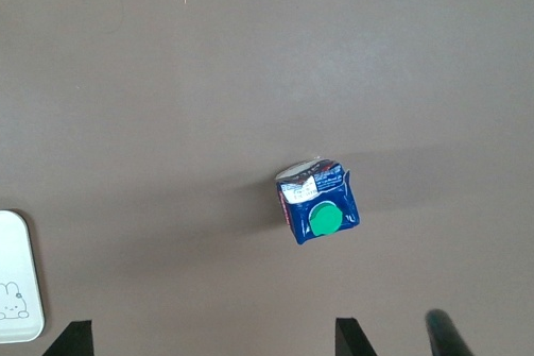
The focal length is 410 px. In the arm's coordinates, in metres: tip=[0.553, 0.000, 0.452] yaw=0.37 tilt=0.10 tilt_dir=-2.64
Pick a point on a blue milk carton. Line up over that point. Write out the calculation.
Blue milk carton: at (315, 192)
Where the gripper would land: (260, 176)
Offset right in the picture ≈ 0.064 m
Offset up in the picture ≈ 0.010 m, after correcting for the viewing angle (in raw pixels, the point is below the landing spot)
Picture right, in the arm's axes = (cos(yaw), sin(yaw)) = (cos(0.37), sin(0.37)) = (0.932, 0.362)
Picture up, in the arm's axes = (-sin(yaw), cos(yaw)) = (-0.362, 0.932)
Move = offset right × picture right + offset up × picture up = 0.064 × (0.932, 0.362) + 0.010 × (-0.362, 0.932) = (0.056, 0.032) m
Goal = tip + move = (0.553, 0.000) + (0.056, 0.032) = (0.609, 0.032) m
Distance to move = √(0.056² + 0.032²) = 0.064 m
Lined up already (within 0.02 m)? 0.064 ≥ 0.02, so no
